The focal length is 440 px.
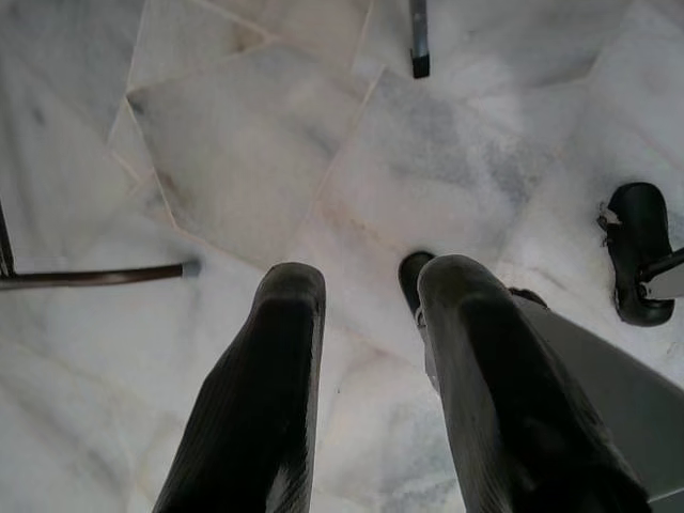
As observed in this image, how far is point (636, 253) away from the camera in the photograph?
56.2 cm

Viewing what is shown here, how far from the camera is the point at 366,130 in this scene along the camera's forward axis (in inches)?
23.74

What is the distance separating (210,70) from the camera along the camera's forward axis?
617 millimetres

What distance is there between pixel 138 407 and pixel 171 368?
0.316ft

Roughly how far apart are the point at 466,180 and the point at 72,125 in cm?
59.3

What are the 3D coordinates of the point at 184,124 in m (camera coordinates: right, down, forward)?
(-0.241, -0.193, 0.632)

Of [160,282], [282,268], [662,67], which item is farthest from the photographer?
[160,282]

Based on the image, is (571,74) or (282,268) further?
(571,74)

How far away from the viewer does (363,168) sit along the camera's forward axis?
24.01 inches

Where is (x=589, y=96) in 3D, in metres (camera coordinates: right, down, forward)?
(0.316, -0.210, 0.567)

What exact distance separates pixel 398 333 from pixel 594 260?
289 millimetres

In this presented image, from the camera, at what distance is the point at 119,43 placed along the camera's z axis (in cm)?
62.7

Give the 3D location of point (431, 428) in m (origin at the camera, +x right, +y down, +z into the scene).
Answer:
(0.123, 0.256, 0.645)

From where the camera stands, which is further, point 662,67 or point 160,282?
point 160,282

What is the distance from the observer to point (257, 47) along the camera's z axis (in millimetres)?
605

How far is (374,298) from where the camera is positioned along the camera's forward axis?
2.072 ft

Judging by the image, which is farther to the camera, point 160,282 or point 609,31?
point 160,282

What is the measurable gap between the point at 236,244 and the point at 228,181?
94 mm

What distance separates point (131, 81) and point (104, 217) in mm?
209

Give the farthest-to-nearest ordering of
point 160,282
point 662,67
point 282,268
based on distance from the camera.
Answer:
point 160,282, point 662,67, point 282,268

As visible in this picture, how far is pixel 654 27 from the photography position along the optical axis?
55.0 centimetres

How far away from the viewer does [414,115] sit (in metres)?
0.594

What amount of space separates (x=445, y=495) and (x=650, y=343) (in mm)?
372
